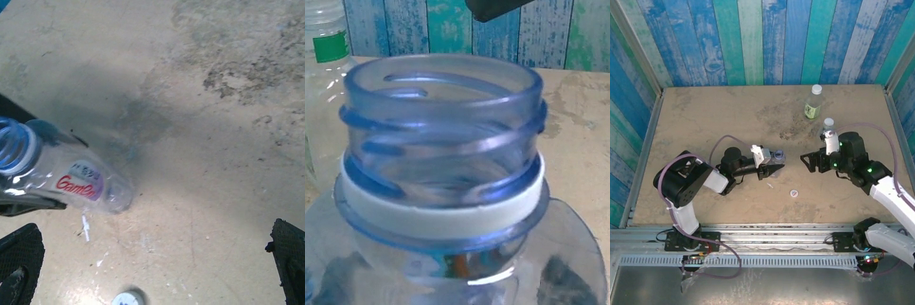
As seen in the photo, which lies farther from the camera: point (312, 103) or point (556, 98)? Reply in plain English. Comparing how far point (312, 103) and point (556, 98) are from the camera, the farther is point (556, 98).
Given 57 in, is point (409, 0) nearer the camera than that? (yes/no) yes
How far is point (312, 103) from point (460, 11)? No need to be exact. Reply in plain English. The distance separating point (312, 103) and point (460, 11) is roughly 17 in.
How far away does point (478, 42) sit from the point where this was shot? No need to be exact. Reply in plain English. The range from the camera to point (478, 42) is 26 in.
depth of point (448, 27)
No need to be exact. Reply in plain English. Looking through the camera, point (448, 27) is about 26 in away.
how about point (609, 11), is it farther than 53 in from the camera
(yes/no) no
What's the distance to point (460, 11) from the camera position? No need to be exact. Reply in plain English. The estimated depth of point (460, 11) from the camera is 25 in.
